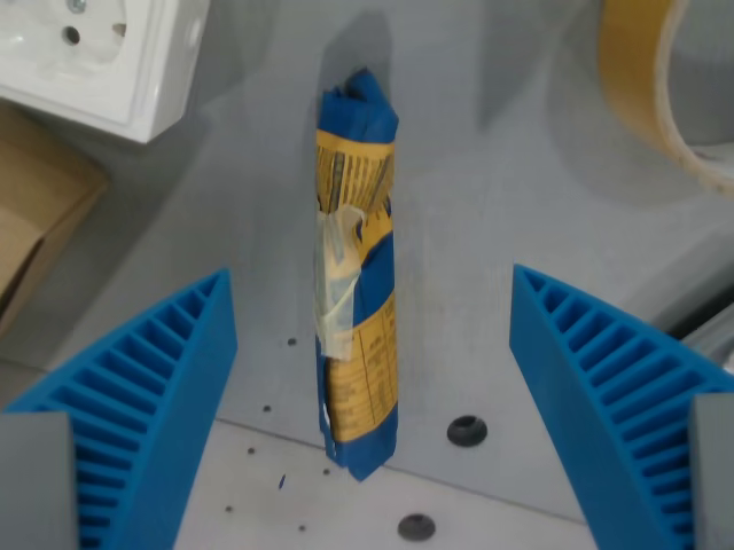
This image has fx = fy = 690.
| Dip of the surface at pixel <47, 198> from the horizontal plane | 88° |
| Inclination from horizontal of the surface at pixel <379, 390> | 53° |
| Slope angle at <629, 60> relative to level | 89° |
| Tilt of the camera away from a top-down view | 25° |
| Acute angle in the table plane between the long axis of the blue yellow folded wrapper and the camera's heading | 0° |
